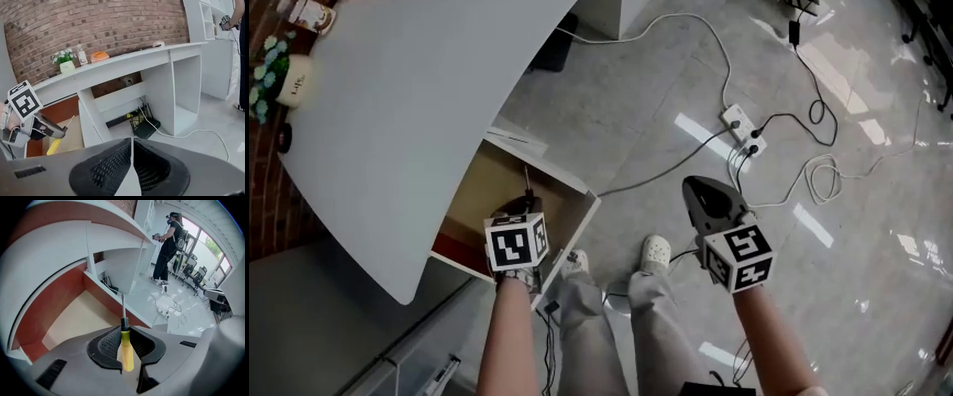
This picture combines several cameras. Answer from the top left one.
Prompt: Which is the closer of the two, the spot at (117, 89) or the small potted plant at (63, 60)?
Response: small potted plant at (63, 60)

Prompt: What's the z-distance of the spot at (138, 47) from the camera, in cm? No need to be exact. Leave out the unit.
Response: 97

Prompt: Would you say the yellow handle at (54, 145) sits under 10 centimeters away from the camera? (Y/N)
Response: N.

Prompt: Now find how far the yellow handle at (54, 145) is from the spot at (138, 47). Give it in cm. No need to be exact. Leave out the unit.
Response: 107

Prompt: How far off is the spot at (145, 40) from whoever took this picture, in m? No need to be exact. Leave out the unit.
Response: 0.96

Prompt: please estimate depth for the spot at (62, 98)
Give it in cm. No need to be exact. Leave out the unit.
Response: 42

